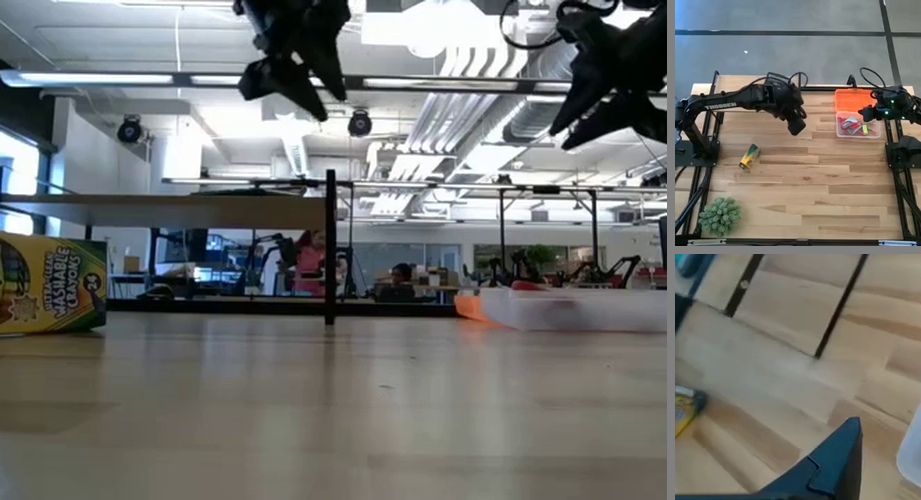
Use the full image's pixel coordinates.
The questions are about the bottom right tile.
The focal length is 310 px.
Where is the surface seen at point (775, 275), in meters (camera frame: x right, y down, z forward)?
(-0.036, -0.174, 0.557)

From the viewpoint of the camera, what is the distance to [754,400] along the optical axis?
495mm

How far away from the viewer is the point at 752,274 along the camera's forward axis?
33.6 centimetres

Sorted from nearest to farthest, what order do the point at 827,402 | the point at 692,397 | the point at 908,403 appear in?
the point at 908,403
the point at 827,402
the point at 692,397

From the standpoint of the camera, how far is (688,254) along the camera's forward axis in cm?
38.1

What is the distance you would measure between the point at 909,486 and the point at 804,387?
0.638 ft

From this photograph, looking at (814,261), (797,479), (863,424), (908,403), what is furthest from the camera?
(814,261)

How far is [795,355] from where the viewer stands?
1.522 feet

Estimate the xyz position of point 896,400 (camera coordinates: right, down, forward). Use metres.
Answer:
(0.109, 0.026, 0.333)

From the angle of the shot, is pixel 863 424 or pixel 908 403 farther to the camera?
pixel 863 424

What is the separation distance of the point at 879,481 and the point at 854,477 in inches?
10.48

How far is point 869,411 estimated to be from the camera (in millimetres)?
352

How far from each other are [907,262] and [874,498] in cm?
28.8

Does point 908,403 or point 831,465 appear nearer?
point 831,465

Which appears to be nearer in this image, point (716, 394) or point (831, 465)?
point (831, 465)

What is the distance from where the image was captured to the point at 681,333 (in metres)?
0.71

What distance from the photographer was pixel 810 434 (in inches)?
15.83

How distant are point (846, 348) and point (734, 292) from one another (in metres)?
0.15

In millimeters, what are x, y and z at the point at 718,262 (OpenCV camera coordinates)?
(-83, -125, 365)

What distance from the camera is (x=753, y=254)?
330 mm

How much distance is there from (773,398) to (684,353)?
0.960 feet

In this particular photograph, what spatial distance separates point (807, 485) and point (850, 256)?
0.44m

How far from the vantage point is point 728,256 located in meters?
0.36
